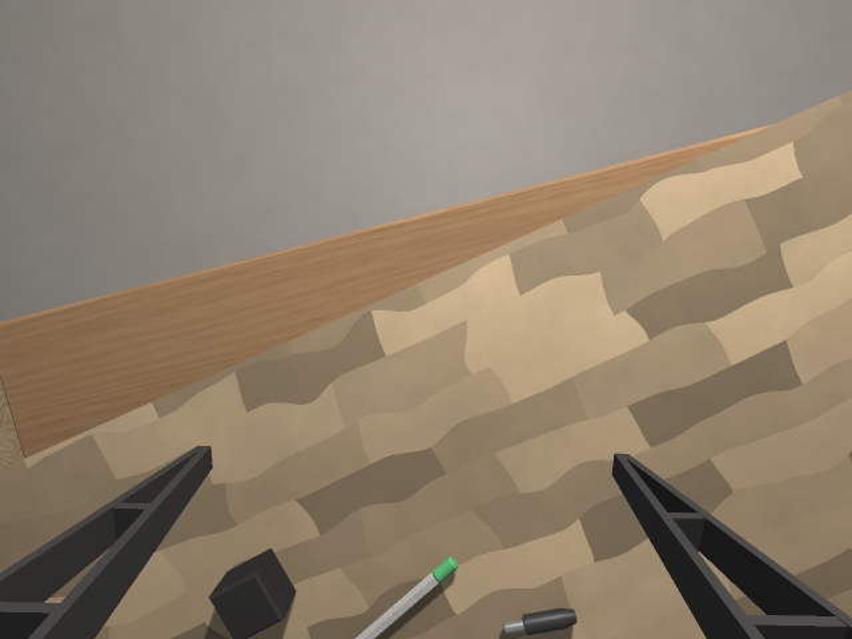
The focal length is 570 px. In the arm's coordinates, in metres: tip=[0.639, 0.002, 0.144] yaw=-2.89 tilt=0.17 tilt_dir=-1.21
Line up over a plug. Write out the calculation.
Plug: pixel (542, 622)
Where the gripper would land: (424, 369)
Error right in the image ≈ 0.061 m
Error up in the image ≈ -0.126 m
Image right, in the arm's axes = (cos(yaw), sin(yaw)) = (cos(-2.89), sin(-2.89)) = (-0.969, -0.249)
Image up, in the arm's axes = (-sin(yaw), cos(yaw)) = (0.249, -0.969)
Move = error right · image right + error up · image up = 0.061 · (-0.969, -0.249) + (-0.126) · (0.249, -0.969) = (-0.090, 0.107) m
New position = tip + move = (0.639, 0.002) + (-0.090, 0.107) = (0.549, 0.109) m
Length of the move = √((-0.090)² + 0.107²) = 0.140 m
Lined up already (within 0.02 m)? 0.140 ≥ 0.02, so no
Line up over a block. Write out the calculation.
Block: pixel (253, 595)
Where the gripper would land: (424, 369)
Error right in the image ≈ -0.080 m
Error up in the image ≈ -0.105 m
Image right, in the arm's axes = (cos(yaw), sin(yaw)) = (cos(-2.89), sin(-2.89)) = (-0.969, -0.249)
Image up, in the arm's axes = (-sin(yaw), cos(yaw)) = (0.249, -0.969)
Move = error right · image right + error up · image up = -0.080 · (-0.969, -0.249) + (-0.105) · (0.249, -0.969) = (0.051, 0.122) m
New position = tip + move = (0.639, 0.002) + (0.051, 0.122) = (0.690, 0.124) m
Length of the move = √(0.051² + 0.122²) = 0.132 m
Lined up already (within 0.02 m)? 0.132 ≥ 0.02, so no
